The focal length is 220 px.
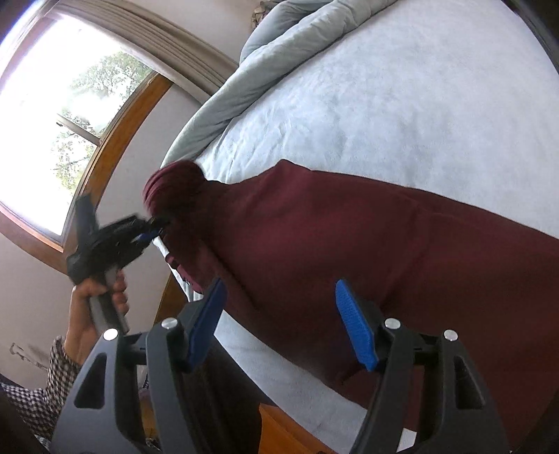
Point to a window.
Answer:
(52, 122)

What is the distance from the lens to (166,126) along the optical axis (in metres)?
1.096

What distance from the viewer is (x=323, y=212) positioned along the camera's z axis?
217mm

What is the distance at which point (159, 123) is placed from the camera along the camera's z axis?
1.066 m

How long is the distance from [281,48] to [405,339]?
0.745 m

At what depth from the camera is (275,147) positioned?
386 millimetres

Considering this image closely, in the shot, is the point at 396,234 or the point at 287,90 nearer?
the point at 396,234

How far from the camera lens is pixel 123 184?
102.6 centimetres

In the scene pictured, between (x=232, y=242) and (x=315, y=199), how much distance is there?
0.413ft

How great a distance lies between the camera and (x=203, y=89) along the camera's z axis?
108.1 cm

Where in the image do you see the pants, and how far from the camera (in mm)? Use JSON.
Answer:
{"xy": [367, 244], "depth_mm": 176}

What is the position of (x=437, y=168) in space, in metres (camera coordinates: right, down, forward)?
(0.159, -0.064, 0.167)

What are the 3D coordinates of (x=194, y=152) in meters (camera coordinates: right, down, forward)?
(-0.302, -0.280, 0.679)

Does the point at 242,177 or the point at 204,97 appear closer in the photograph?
the point at 242,177

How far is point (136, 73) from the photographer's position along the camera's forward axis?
0.922 metres

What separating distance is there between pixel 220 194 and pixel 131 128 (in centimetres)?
117.8

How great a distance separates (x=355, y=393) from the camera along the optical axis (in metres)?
0.132

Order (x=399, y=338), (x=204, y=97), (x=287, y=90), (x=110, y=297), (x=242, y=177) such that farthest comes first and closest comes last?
(x=204, y=97)
(x=287, y=90)
(x=242, y=177)
(x=110, y=297)
(x=399, y=338)

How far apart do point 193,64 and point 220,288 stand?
4.830 ft
